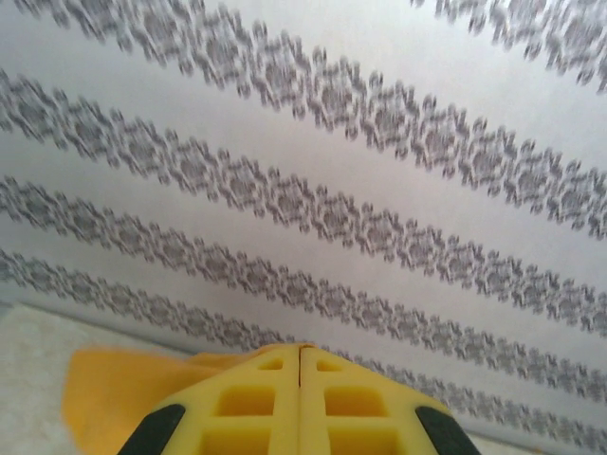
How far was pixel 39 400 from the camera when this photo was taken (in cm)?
49.2

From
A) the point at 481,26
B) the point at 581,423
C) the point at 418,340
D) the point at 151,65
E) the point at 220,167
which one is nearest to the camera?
the point at 481,26

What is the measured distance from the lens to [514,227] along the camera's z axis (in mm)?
450

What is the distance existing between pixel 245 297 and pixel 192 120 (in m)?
0.265

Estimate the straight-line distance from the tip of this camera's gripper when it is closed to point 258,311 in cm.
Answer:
48.2

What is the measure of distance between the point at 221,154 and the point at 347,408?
0.377 meters

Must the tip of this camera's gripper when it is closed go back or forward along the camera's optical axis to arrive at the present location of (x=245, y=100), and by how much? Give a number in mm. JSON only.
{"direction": "forward", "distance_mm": 287}

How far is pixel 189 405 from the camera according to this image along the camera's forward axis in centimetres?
6.5

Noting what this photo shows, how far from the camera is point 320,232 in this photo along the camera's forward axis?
47.2cm

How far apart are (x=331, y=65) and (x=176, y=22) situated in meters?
0.149

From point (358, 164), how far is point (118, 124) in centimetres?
26.7

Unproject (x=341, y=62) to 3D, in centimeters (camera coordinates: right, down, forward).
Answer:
(4.3, -16.1, 35.4)

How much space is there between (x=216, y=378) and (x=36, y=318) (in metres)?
0.640

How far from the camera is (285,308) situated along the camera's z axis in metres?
0.556

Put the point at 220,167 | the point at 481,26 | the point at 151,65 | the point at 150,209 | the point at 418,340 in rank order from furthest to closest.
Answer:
the point at 418,340 → the point at 150,209 → the point at 220,167 → the point at 151,65 → the point at 481,26

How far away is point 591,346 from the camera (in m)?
0.560

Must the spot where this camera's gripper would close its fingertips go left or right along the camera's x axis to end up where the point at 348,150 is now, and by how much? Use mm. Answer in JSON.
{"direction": "right", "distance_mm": 55}

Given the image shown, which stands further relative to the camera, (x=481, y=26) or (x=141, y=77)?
(x=141, y=77)

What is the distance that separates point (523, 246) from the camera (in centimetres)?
46.5

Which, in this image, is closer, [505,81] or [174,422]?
[174,422]

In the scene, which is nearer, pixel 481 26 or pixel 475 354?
pixel 481 26

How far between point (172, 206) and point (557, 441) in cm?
83.3

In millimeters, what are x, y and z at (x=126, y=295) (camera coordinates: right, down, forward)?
(-258, 98, 562)

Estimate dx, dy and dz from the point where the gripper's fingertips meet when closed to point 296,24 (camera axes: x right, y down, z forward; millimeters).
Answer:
(-2, -222, 243)

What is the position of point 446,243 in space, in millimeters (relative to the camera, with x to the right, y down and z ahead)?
(188, 16, 470)

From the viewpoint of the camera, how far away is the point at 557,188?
1.362 feet

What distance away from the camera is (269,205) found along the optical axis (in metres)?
0.454
